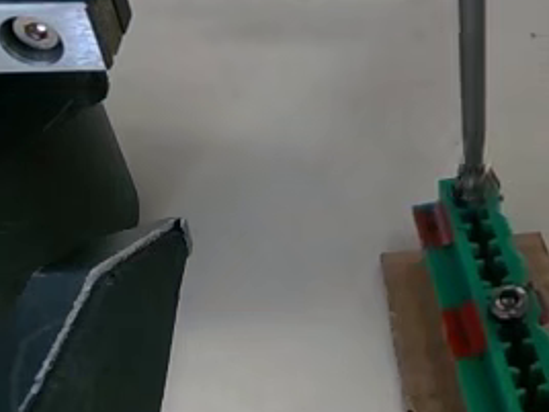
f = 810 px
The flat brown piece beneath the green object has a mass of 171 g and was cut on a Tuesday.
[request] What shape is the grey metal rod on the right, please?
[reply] A long, thin, straight cylinder
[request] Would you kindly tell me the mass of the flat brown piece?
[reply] 171 g
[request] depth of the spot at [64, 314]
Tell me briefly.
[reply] 0.076 metres from the camera.
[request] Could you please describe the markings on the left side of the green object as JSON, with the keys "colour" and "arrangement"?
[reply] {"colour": "red", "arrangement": "separate patches spaced along the side"}
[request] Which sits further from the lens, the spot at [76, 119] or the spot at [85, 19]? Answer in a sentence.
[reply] I'd go with the spot at [76, 119].
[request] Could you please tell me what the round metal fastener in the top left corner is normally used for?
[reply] It is normally used to hold parts together.
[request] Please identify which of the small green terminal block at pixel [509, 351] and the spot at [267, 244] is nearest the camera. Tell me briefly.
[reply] The small green terminal block at pixel [509, 351], it seems.
